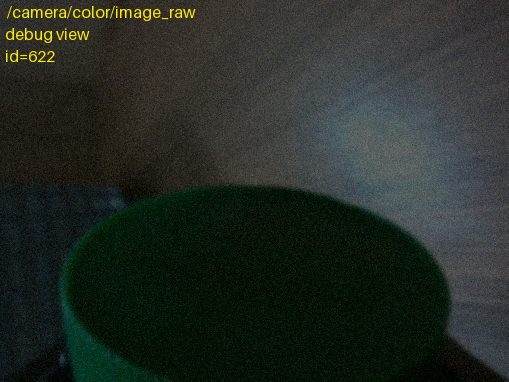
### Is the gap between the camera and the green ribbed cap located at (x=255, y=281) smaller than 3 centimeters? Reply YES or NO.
NO

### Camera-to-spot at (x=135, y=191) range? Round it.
Close to 51 centimeters.

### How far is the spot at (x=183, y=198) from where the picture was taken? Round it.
9 centimeters or so.

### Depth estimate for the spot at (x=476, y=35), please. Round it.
14 centimeters from the camera.

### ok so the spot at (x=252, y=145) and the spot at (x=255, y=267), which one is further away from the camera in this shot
Farther: the spot at (x=252, y=145)

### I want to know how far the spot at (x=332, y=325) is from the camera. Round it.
Depth: 6 centimeters.

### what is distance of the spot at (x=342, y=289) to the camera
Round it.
About 6 centimeters.

